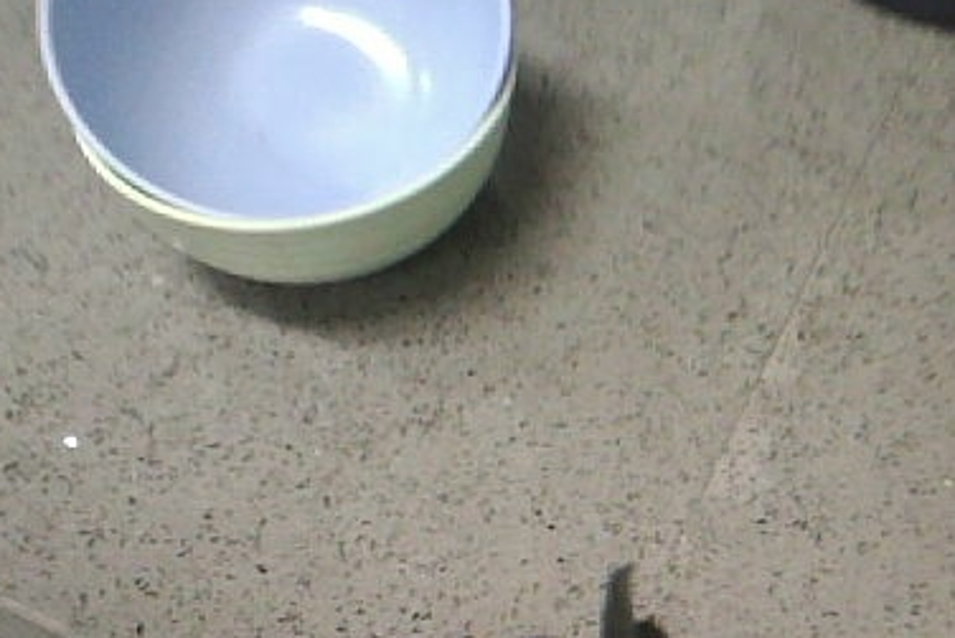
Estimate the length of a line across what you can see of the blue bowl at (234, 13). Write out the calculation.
Real size ~ 13.3 cm
Edges: (39, 13), (511, 13)
Size in the image = 511 - 39 = 472 px
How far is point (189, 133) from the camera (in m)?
0.387
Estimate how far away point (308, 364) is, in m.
0.384
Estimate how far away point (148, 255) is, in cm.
41.2
